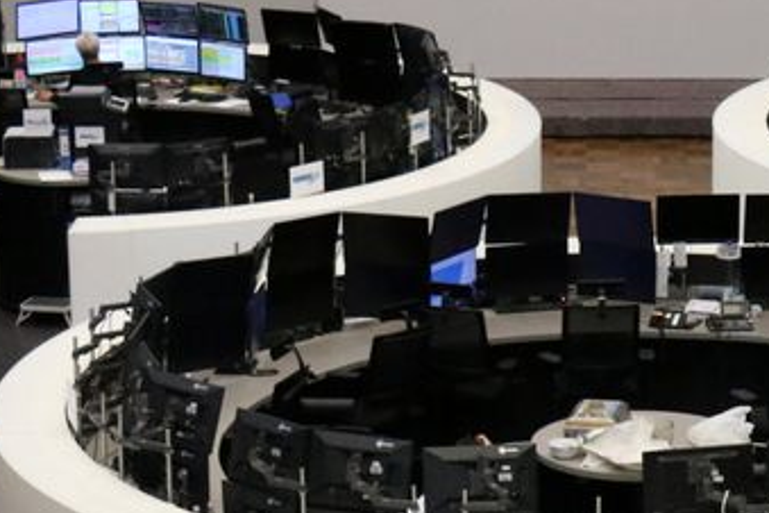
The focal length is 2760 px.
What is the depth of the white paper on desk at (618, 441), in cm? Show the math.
Edges: (587, 454), (652, 424)
Real span ≈ 26.4 cm
Span in pixels = √((652 − 587)² + (454 − 424)²) = 72 px
Distance from the camera = focal length × real span / span in pixels = 2760 × 26.4 / 72 = 1012.0 cm
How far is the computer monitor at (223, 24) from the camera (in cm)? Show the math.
Edges: (196, 24), (248, 24)
Real span ≈ 29.3 cm
Span in pixels = 248 − 196 = 52 px
Distance from the camera = focal length × real span / span in pixels = 2760 × 29.3 / 52 = 1555.2 cm
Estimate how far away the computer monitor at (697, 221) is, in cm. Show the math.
Edges: (656, 219), (739, 218)
Real span ≈ 36.1 cm
Span in pixels = √((739 − 656)² + (219 − 218)²) = 83 px
Distance from the camera = focal length × real span / span in pixels = 2760 × 36.1 / 83 = 1200.4 cm
